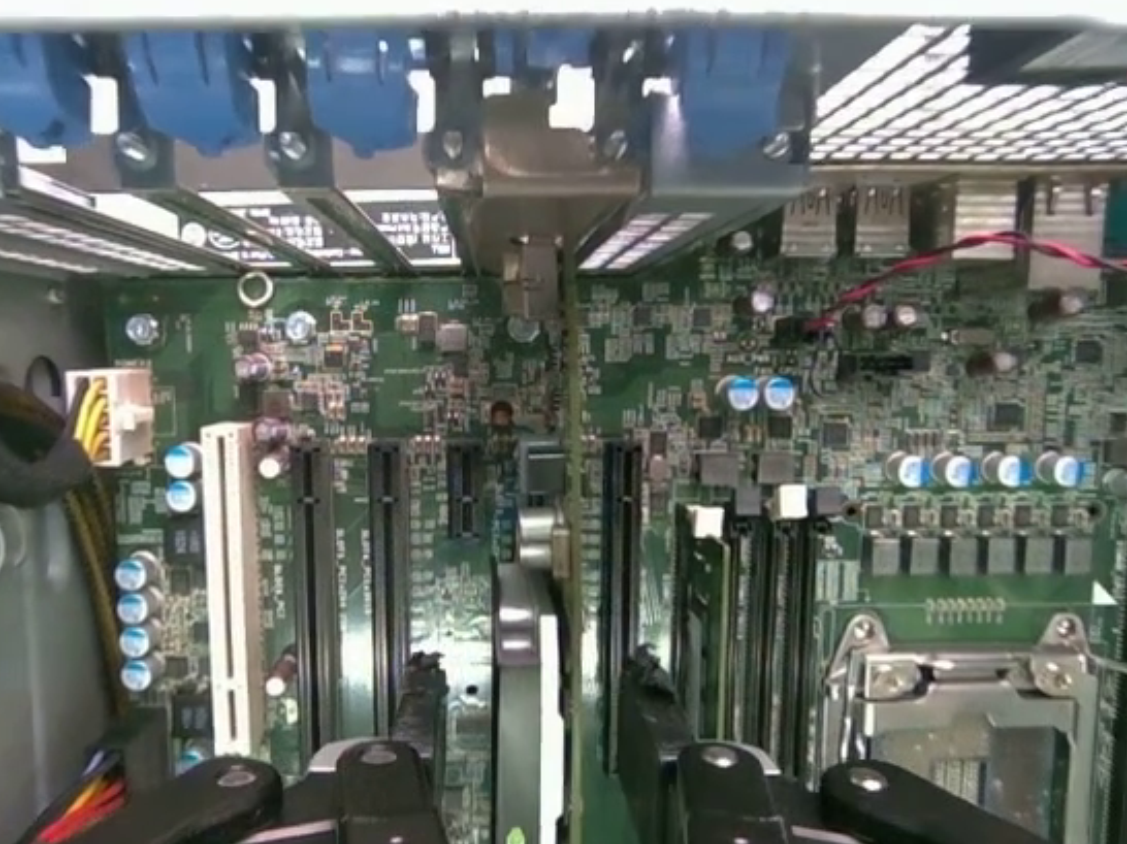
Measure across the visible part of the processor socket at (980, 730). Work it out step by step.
Physical size ≈ 7.7 cm
Endpoints: (821, 722), (1095, 736)
Apparent size = √((1095 − 821)² + (736 − 722)²) = 274 px
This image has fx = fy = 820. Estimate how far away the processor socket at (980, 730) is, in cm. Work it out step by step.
Depth = focal length × physical size / apparent size = 820 × 7.7 / 274 = 23.0 cm
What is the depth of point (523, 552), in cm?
15.9
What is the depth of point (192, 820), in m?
0.09
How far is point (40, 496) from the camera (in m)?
0.16
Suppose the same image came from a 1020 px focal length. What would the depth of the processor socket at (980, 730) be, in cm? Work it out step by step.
Depth = focal length × physical size / apparent size = 1020 × 7.7 / 274 = 28.7 cm
